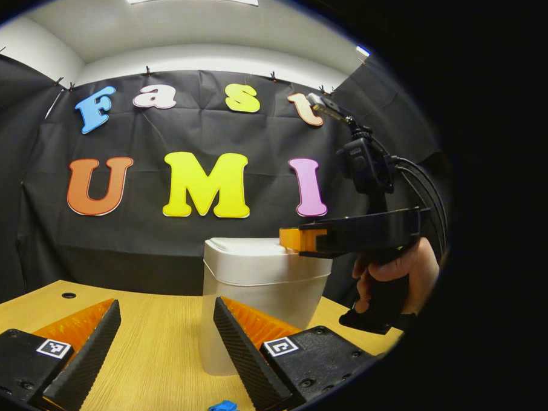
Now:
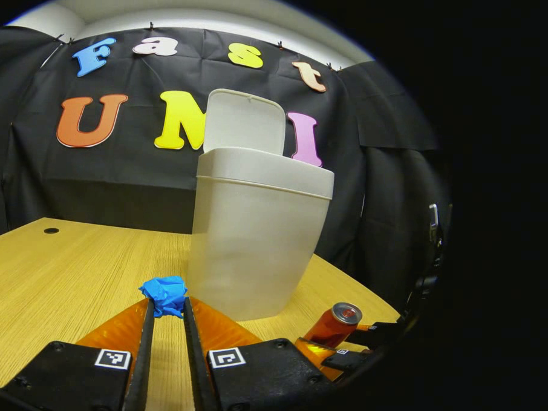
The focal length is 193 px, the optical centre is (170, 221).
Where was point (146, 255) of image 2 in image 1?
[161, 321]
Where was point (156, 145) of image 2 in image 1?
[164, 213]
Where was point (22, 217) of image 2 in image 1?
[39, 281]
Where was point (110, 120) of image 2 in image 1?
[118, 187]
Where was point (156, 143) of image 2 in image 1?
[165, 211]
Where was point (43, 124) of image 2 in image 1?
[53, 186]
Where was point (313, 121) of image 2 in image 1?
[314, 164]
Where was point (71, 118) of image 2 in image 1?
[80, 183]
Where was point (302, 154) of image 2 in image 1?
[306, 203]
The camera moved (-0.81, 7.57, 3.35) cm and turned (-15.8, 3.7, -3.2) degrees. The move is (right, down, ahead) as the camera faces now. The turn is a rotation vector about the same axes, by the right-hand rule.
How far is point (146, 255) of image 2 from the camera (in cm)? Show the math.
In image 1: (161, 321)
Lens distortion: too large to triangulate
Estimated depth: about 46.6 cm
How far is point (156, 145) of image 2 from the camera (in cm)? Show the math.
In image 1: (164, 213)
Lens distortion: too large to triangulate
Estimated depth: about 63.1 cm
